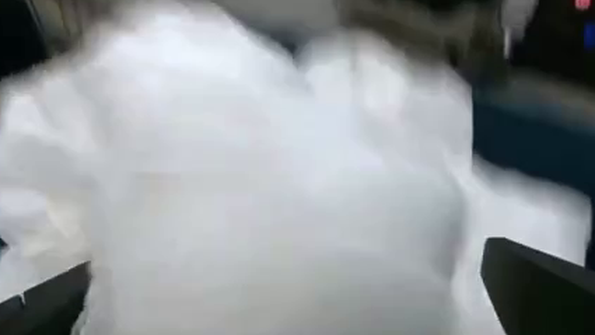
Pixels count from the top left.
| distance from the surface at column 532, row 272 to the surface at column 557, row 288 | 7 mm |
| the surface at column 93, row 303 to the surface at column 578, row 272 dist | 89 mm |
| the surface at column 486, row 281 camera depth | 107 mm |
| line length the surface at column 486, row 281 to the surface at column 121, row 272 | 81 mm |
| camera range to the surface at column 578, row 272 | 87 mm |
